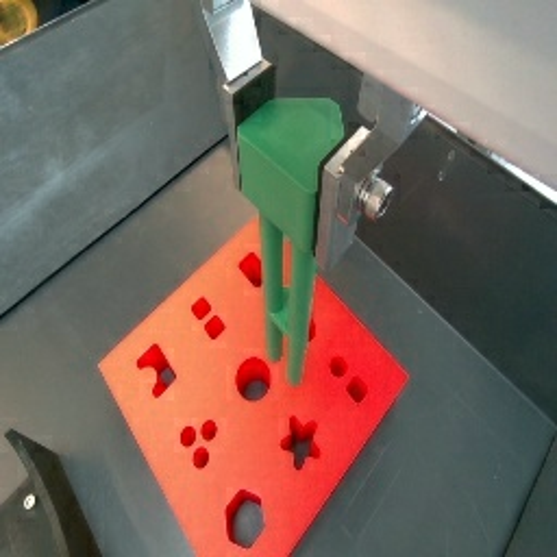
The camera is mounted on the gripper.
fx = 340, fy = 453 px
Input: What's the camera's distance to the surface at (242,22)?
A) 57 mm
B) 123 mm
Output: B
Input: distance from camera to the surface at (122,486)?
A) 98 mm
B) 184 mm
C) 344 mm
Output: C
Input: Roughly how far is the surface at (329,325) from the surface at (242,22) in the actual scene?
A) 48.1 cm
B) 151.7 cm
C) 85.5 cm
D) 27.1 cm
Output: D
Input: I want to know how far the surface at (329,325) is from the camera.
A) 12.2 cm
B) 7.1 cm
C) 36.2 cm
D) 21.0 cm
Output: C
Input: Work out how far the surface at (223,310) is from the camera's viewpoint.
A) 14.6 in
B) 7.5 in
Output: A
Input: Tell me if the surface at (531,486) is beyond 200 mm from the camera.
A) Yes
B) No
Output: A
